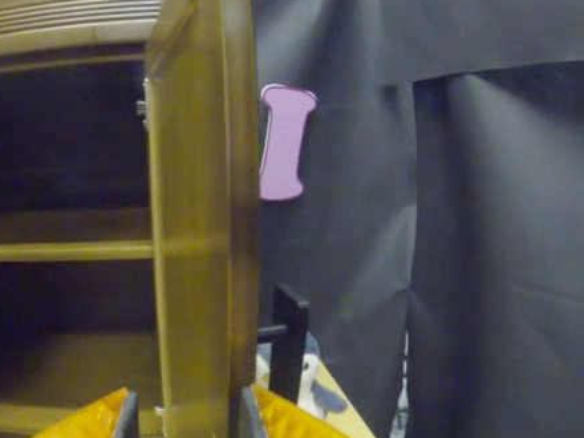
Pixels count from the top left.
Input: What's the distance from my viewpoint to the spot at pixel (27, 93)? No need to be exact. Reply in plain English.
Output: The distance between the lens and the spot at pixel (27, 93) is 50 centimetres.
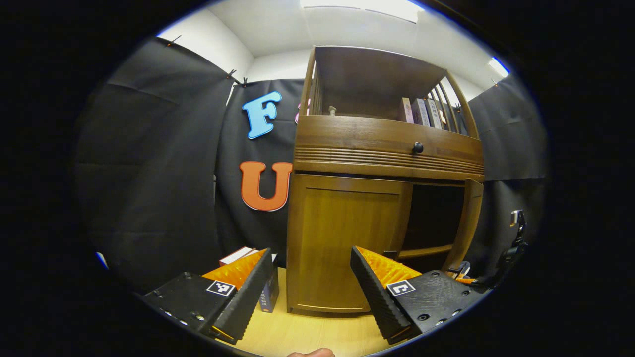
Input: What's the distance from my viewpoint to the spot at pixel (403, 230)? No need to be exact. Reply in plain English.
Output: The distance between the lens and the spot at pixel (403, 230) is 32 centimetres.
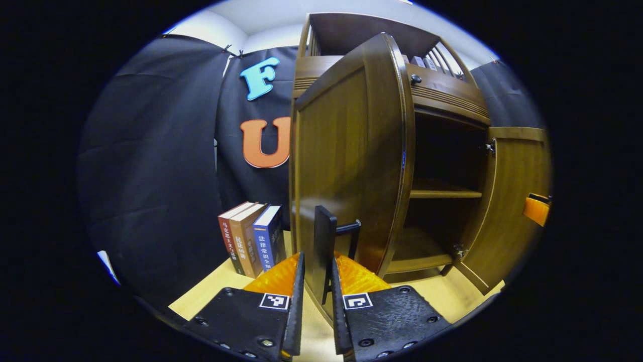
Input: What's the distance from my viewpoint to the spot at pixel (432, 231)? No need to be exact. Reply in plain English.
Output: The distance between the lens and the spot at pixel (432, 231) is 58 centimetres.
